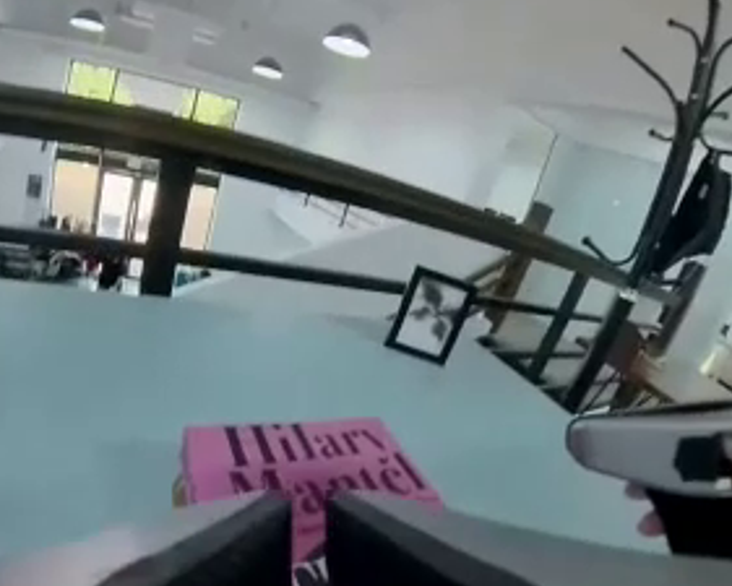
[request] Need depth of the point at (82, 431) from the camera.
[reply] Approximately 27.8 cm.
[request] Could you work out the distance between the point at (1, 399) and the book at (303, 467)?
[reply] roughly 28.8 cm
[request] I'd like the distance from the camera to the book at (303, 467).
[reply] Approximately 24.6 cm.
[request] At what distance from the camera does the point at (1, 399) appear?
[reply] I'd say 25.8 cm.
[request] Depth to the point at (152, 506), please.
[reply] I'd estimate 24.6 cm.
